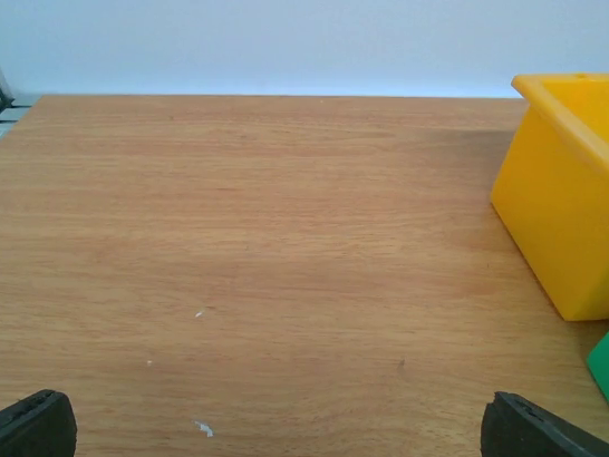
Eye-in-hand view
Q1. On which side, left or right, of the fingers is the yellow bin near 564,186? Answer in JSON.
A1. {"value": "right"}

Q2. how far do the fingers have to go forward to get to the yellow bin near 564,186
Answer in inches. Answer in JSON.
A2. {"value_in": 5.1}

